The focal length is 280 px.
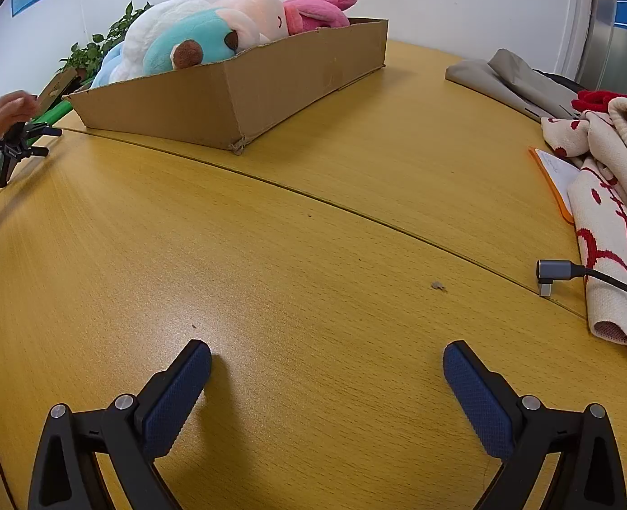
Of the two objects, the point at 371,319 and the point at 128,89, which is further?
the point at 128,89

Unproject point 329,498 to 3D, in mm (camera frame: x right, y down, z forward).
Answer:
(4, 88, 71)

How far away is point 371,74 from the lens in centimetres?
32.6

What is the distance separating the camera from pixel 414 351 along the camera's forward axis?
10.5 cm

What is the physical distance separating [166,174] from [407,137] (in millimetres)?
199

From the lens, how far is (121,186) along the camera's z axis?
192mm

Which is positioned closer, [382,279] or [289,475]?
[289,475]

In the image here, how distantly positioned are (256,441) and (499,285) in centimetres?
13.5

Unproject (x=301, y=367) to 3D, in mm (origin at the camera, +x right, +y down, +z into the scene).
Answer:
(-5, 45, 105)

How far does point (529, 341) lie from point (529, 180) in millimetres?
153

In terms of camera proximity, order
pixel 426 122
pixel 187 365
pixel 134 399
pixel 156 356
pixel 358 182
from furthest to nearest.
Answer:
1. pixel 426 122
2. pixel 358 182
3. pixel 156 356
4. pixel 187 365
5. pixel 134 399

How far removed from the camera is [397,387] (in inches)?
3.80

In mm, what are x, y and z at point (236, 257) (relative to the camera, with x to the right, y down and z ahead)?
(-40, 1, 139)

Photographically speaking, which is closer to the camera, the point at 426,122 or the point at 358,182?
the point at 358,182

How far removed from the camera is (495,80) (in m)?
0.29

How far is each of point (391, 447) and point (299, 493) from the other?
0.04m

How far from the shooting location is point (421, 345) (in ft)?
0.35

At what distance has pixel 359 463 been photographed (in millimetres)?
80

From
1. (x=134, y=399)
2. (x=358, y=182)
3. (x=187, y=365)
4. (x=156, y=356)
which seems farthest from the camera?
(x=358, y=182)

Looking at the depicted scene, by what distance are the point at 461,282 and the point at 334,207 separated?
0.268 ft

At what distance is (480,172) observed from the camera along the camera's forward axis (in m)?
0.18

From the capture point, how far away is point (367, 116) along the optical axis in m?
0.23

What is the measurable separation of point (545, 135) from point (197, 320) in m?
0.39
